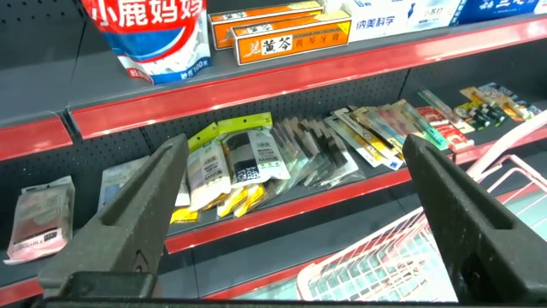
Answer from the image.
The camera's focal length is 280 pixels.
### Okay, the spot at pixel [344, 178] versus the spot at pixel [403, 70]: which one's closer to the camera?
the spot at pixel [344, 178]

### What depth would a depth sensor at the camera report for the spot at pixel [235, 174] in cm?
67.0 centimeters

### How far apart are the spot at pixel [38, 127] and the spot at pixel [344, 178] in real space, point to point in cm?
62.4 centimeters

### In this picture, how far from the camera is the spot at pixel [106, 83] in cm?
39.4 centimeters

### Tell me the distance from the viewpoint to the spot at pixel [302, 41]. Report lengths in cm.
41.8 centimeters

